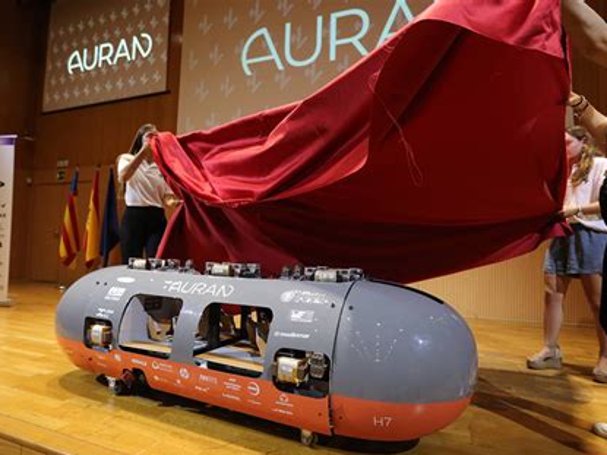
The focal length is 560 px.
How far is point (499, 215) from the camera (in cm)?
315.3
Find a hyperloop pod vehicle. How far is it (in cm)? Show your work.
Pixel: (275, 344)
Endpoints: (59, 312), (474, 373)
Apparent size = sqrt((474 - 59)^2 + (373 - 312)^2) = 419 px
Actual size: about 213.1 cm
Depth = focal length * actual size / apparent size = 560 * 213.1 / 419 = 284.8 cm
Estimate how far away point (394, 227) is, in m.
3.351
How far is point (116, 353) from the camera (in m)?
3.309
